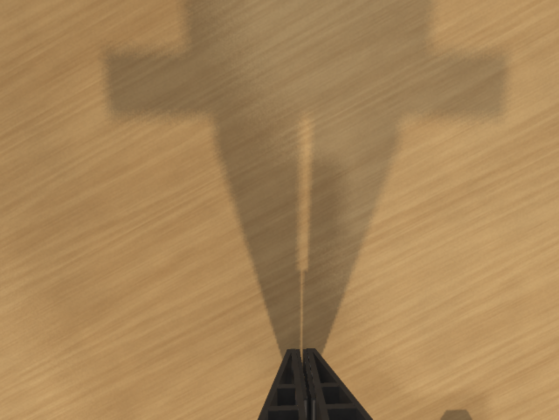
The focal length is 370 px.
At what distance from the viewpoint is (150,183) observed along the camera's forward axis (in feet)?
0.409

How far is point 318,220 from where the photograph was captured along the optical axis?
12.7 cm

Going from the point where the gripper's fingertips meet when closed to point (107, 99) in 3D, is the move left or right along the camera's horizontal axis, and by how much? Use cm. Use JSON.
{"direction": "left", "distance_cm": 6.4}

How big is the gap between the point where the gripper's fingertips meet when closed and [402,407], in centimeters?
4.1

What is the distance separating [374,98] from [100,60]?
0.295 feet

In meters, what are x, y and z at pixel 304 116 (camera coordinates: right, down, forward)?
(0.008, -0.031, 0.122)

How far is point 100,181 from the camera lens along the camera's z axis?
4.90 inches

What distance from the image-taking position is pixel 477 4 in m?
0.119

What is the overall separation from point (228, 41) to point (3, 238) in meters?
0.101

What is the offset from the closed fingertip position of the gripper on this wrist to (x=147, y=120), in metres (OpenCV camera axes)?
(-0.051, -0.085, -0.008)

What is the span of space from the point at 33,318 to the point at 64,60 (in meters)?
0.088

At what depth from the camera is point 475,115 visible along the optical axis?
0.123m

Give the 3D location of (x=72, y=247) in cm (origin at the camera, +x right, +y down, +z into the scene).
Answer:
(-7.1, 1.3, 12.7)

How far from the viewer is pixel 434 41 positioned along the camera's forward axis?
0.120m

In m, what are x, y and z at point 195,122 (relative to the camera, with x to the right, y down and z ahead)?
(-0.028, -0.029, 0.122)

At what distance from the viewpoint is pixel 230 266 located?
5.05 inches

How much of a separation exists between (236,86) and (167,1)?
0.111 ft

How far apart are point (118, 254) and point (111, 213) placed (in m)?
0.014

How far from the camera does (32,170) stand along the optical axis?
0.406 ft

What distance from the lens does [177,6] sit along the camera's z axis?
11.8cm

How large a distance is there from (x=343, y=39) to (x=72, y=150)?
0.096m
